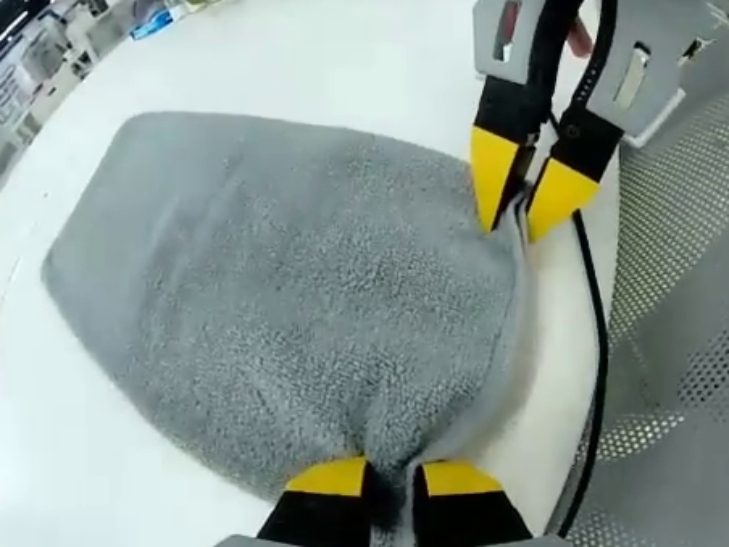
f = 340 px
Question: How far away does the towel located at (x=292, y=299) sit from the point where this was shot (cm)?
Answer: From the lens, the towel located at (x=292, y=299) is about 14.3 centimetres away.

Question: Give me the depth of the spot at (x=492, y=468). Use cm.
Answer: Looking through the camera, the spot at (x=492, y=468) is about 10.9 centimetres away.

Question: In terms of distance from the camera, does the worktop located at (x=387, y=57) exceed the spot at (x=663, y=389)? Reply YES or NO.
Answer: YES.

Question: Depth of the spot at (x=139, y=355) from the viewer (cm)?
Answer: In this image, the depth of the spot at (x=139, y=355) is roughly 14.5 centimetres.

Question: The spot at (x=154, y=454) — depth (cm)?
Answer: From the lens, the spot at (x=154, y=454) is about 13.6 centimetres away.

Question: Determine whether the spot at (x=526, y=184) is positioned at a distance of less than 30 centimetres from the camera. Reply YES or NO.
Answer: YES.

